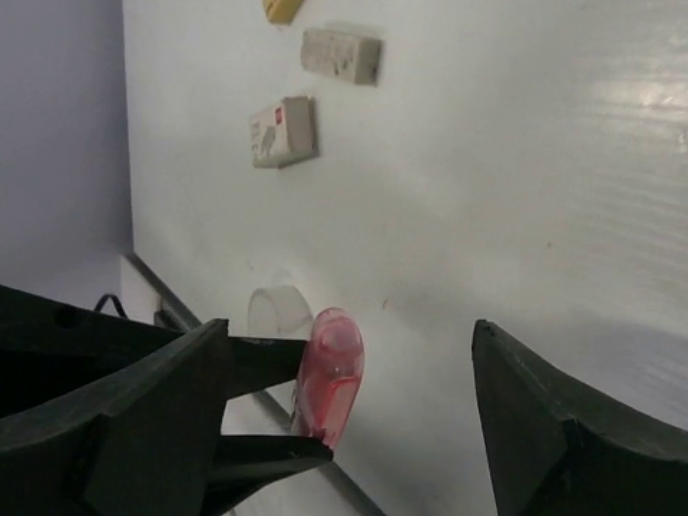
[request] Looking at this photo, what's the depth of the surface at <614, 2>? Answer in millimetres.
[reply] approx. 151 mm
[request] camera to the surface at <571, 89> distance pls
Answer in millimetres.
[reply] approx. 165 mm
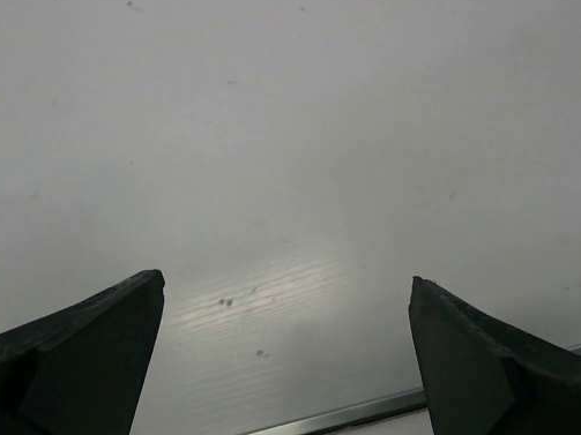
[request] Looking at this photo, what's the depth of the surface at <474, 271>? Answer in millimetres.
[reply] approx. 280 mm
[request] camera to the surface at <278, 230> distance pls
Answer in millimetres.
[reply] approx. 306 mm
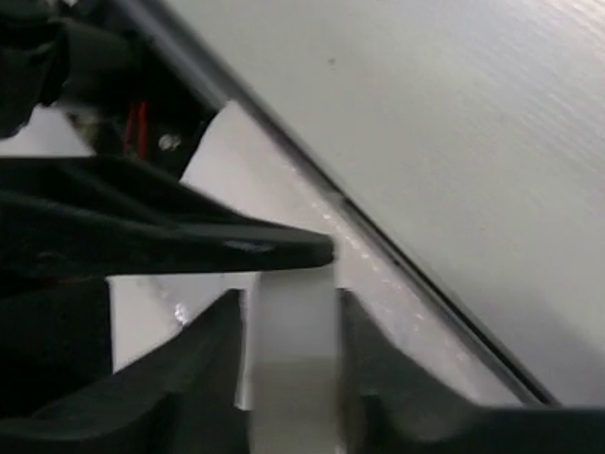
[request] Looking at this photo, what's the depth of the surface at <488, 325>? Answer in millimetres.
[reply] approx. 264 mm
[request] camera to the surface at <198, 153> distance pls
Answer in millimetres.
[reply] approx. 388 mm
